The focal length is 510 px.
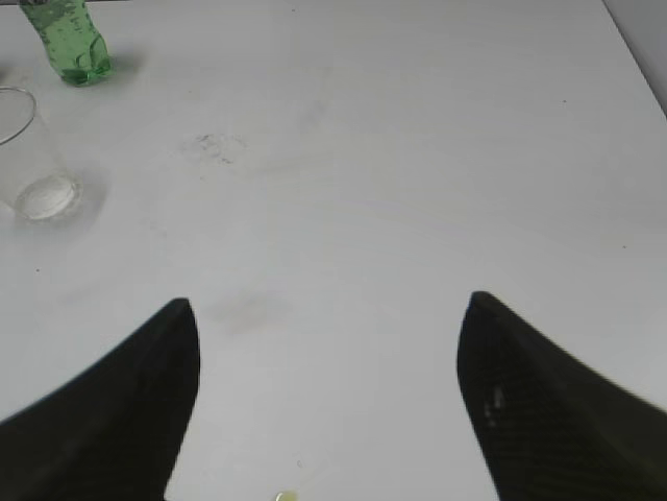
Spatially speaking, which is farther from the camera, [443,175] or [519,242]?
[443,175]

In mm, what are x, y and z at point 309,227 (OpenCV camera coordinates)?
(-22, -4, 420)

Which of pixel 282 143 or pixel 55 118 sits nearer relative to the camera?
pixel 282 143

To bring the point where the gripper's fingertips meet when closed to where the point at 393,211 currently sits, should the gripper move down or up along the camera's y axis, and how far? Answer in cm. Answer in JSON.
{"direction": "up", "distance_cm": 4.2}

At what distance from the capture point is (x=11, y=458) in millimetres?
62

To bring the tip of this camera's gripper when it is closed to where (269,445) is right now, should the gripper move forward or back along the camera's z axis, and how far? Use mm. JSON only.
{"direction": "forward", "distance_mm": 197}

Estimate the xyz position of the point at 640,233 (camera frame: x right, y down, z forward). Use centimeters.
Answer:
(23.9, 0.2, 40.4)

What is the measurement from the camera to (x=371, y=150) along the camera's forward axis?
1.550 feet

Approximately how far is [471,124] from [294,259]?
22.2 cm

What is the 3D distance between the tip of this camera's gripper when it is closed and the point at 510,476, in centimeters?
4.6

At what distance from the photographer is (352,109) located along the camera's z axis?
510mm

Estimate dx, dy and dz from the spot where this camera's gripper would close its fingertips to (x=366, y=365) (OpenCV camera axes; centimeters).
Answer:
(2.2, 6.5, 22.4)

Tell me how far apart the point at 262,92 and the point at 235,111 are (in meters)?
0.038

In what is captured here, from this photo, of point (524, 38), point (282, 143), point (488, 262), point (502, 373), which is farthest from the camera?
point (524, 38)

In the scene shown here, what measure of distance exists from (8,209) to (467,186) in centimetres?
39.9

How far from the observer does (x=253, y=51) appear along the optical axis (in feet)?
1.897

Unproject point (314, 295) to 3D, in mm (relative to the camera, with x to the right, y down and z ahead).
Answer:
(-16, 48, 380)

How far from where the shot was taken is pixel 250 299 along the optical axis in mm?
381

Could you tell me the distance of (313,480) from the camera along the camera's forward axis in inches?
11.99

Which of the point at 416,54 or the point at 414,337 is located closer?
the point at 414,337

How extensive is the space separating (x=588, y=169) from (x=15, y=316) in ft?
1.558

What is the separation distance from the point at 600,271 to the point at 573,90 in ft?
0.712

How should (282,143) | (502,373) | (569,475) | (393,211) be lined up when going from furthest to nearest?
(282,143), (393,211), (502,373), (569,475)

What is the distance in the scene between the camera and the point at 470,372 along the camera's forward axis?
0.115m

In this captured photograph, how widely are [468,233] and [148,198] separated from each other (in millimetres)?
274

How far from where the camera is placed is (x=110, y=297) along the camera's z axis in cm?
38.6

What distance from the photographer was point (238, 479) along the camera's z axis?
0.307 m
